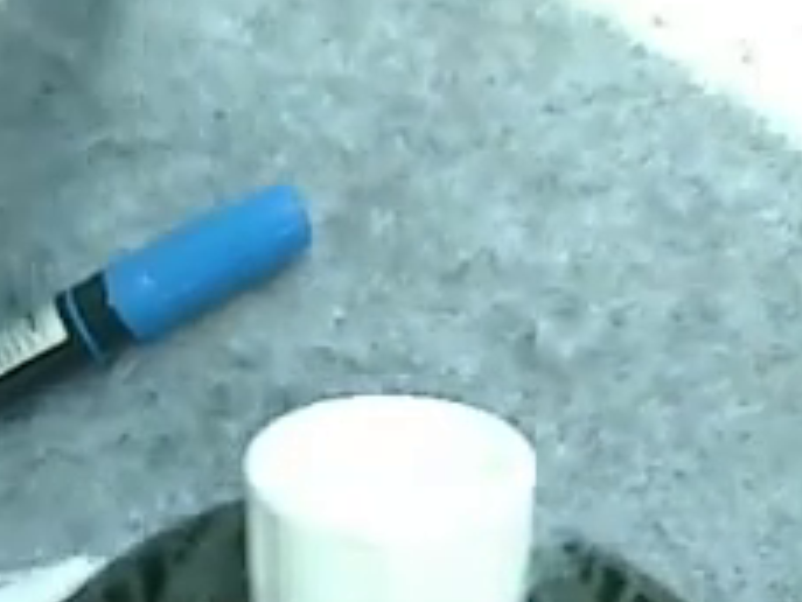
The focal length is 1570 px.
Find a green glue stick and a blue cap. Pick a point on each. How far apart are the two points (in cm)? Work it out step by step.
Green glue stick: at (390, 505), depth ~ 11.0 cm
Blue cap: at (232, 246), depth ~ 19.9 cm
Difference in the image plane ~ 3.1 cm
Depth difference = 19.9 - 11.0 = 8.9 cm
Distance = sqrt(difference in the image plane**2 + depth difference**2) = sqrt(3.1**2 + 8.9**2) = 9.4 cm
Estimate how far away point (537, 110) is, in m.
0.21
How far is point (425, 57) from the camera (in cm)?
20.8
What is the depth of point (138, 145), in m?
0.21
